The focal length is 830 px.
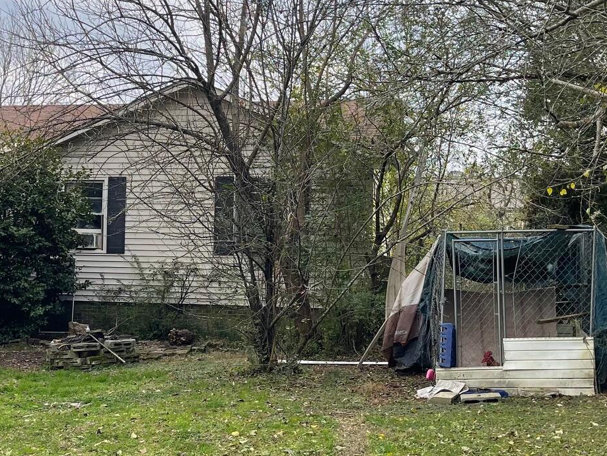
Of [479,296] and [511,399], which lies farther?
[479,296]

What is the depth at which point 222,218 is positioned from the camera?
10983mm

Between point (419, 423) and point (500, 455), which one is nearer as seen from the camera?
point (500, 455)

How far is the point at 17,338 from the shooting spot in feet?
49.9

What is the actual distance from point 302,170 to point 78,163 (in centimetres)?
774

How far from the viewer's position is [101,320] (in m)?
16.4

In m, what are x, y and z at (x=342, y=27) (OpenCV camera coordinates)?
(0.47, -2.58, 10.88)

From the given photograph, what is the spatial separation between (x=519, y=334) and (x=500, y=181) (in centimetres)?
211

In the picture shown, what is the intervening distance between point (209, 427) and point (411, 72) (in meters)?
3.94

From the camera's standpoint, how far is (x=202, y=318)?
15.9m

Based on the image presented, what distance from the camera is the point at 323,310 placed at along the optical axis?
38.8 ft

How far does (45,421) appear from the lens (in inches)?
331

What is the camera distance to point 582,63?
6.18 m

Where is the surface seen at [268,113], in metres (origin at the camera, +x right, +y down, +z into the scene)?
(-0.49, -1.52, 11.07)

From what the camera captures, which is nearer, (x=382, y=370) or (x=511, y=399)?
(x=511, y=399)

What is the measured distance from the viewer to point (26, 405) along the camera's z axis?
30.7ft

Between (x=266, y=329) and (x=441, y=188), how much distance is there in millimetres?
4309

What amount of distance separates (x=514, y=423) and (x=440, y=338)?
245 centimetres

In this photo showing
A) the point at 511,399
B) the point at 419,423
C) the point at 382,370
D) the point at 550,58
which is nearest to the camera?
the point at 550,58

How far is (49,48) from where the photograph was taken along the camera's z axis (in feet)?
33.5

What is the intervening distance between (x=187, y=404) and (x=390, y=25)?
183 inches

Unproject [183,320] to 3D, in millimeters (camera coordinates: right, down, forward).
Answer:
(-2383, 1833, 16164)

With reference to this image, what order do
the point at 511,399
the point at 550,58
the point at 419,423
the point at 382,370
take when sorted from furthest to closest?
the point at 382,370 > the point at 511,399 > the point at 419,423 > the point at 550,58
